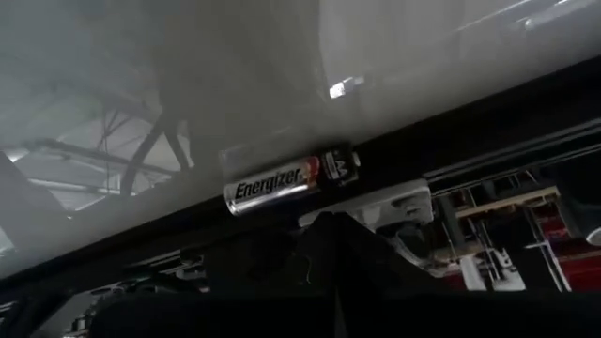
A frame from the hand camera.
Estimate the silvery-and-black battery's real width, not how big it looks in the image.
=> 1.2 centimeters
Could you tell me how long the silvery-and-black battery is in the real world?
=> 4.8 centimeters
